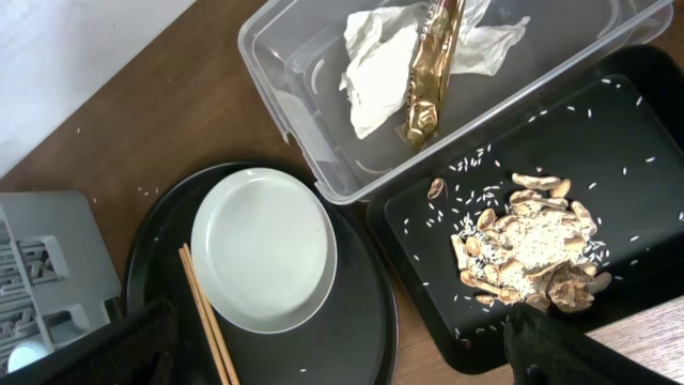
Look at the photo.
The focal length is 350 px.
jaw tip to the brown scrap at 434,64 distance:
29.1 centimeters
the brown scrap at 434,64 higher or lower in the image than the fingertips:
higher
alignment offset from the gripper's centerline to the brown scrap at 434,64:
right: 8.8 centimeters, up: 4.5 centimeters
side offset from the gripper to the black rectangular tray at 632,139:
right: 25.6 centimeters
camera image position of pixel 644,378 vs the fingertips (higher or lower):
lower
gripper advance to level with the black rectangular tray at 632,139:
22.4 centimeters
